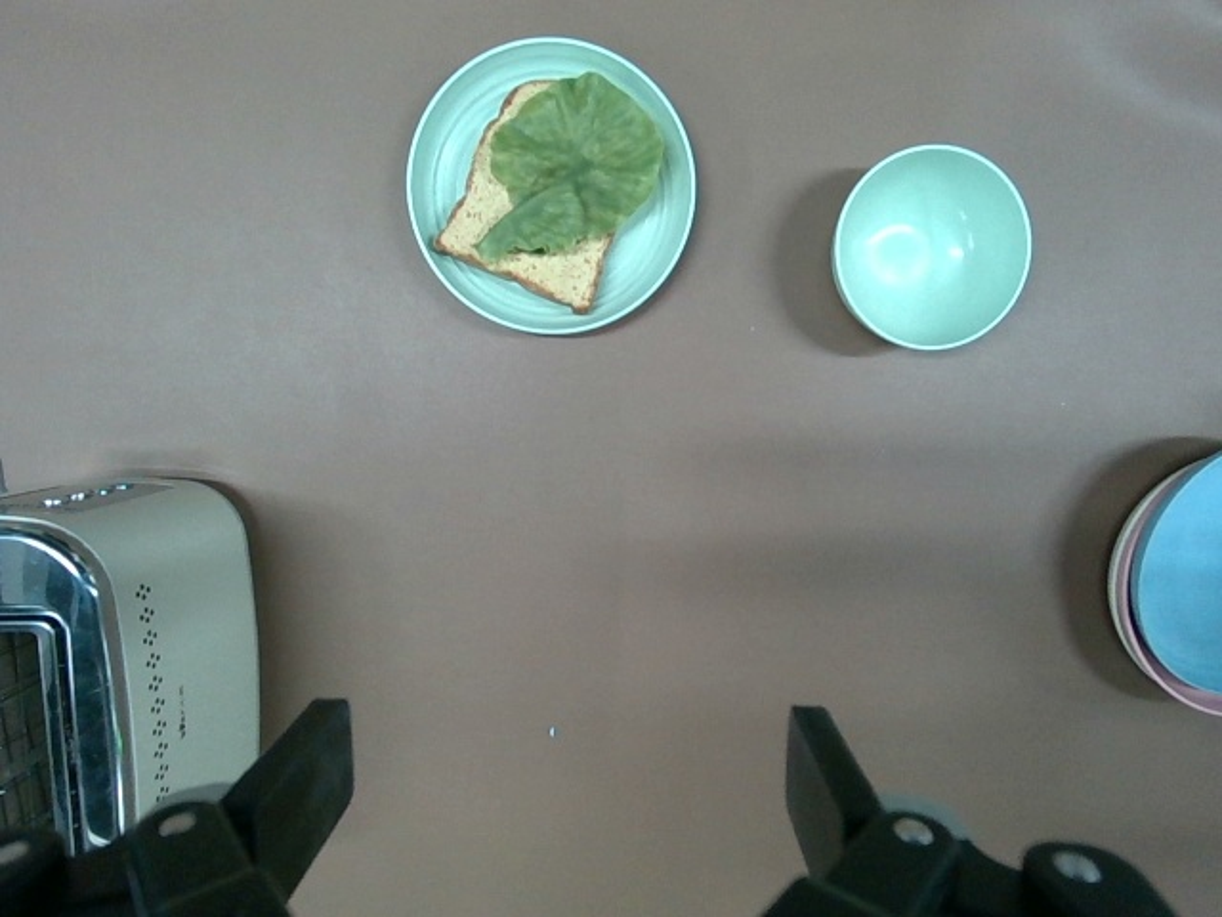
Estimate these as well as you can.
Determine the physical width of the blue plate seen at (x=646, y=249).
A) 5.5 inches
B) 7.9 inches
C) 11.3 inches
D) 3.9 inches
B) 7.9 inches

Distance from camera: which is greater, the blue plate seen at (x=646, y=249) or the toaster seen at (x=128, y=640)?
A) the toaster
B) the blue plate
B) the blue plate

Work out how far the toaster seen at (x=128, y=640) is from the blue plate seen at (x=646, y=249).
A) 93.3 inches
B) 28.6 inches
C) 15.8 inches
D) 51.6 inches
C) 15.8 inches

